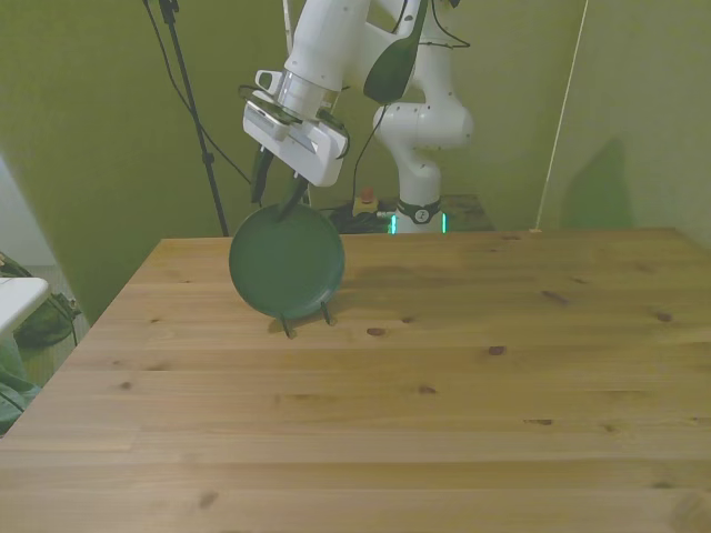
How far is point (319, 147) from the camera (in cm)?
61.1
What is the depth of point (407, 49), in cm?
63.7
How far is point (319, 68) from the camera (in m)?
0.581
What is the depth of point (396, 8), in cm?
74.8
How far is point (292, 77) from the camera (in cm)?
59.0
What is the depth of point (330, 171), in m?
0.620
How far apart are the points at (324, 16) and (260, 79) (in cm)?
14.6
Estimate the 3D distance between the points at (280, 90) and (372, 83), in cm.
14.3
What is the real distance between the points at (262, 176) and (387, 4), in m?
0.377
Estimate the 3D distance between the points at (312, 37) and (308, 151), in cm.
14.7
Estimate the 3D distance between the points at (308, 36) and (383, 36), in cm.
13.4
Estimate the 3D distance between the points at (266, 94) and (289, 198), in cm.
15.7
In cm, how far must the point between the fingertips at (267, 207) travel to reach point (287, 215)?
4.6
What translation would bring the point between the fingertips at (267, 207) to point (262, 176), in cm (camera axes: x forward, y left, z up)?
-0.1, 0.7, 5.2
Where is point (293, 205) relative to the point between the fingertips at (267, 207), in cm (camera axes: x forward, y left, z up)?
-3.1, -4.9, -0.3
